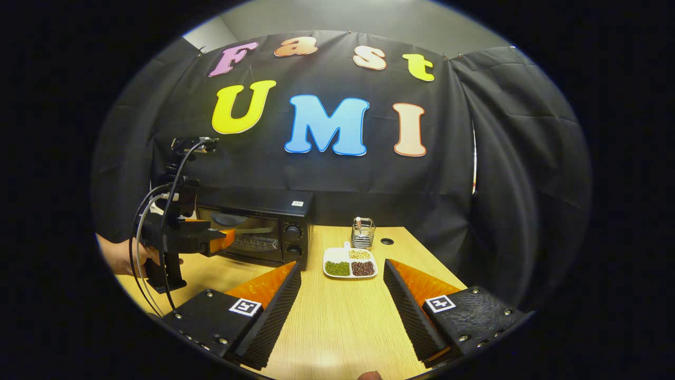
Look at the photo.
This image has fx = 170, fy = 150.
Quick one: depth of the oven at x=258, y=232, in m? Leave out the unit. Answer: 0.372
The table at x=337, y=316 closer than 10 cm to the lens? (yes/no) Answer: no
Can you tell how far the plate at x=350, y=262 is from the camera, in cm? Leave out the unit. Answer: 44.7
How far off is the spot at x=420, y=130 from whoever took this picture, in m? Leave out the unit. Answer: 0.650
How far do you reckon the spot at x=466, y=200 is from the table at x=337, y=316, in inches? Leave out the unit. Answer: 31.9
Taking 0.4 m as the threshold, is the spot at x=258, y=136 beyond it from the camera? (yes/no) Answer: yes
